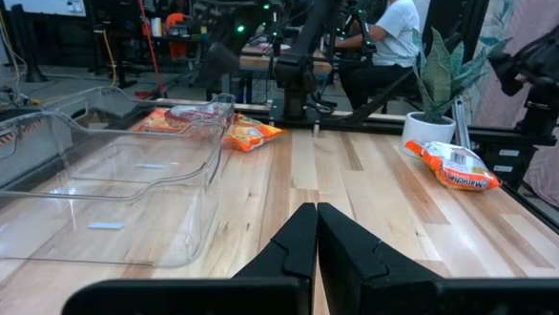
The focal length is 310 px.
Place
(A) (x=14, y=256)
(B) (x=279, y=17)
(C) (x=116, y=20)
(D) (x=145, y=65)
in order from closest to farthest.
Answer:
1. (A) (x=14, y=256)
2. (B) (x=279, y=17)
3. (C) (x=116, y=20)
4. (D) (x=145, y=65)

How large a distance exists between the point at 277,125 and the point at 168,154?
333mm

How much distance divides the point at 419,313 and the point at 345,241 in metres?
0.035

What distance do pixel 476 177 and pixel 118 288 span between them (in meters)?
0.582

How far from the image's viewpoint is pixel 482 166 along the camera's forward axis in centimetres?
51.8

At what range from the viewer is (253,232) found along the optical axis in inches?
15.00

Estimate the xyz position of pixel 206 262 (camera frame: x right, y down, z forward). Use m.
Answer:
(-0.079, 0.114, 0.335)

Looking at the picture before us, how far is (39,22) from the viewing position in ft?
15.572

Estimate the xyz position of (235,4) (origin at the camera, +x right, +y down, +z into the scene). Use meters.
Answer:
(-0.076, -0.262, 0.534)

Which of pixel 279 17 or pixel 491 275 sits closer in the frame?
pixel 491 275

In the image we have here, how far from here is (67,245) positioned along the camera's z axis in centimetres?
34.1

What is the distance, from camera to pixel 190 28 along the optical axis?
4.232m

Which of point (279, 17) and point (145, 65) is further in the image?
point (145, 65)

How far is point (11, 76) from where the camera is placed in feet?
14.265

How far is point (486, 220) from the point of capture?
0.437 m

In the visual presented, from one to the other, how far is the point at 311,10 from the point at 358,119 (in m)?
0.282

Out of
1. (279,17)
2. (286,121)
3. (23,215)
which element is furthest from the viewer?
(286,121)

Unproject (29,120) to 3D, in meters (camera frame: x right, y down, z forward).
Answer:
(-0.332, -0.049, 0.415)

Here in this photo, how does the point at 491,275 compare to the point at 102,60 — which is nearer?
the point at 491,275

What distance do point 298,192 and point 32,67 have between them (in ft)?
18.540

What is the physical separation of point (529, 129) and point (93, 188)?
98.6 centimetres

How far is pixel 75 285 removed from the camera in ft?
0.979

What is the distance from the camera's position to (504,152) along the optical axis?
777 mm
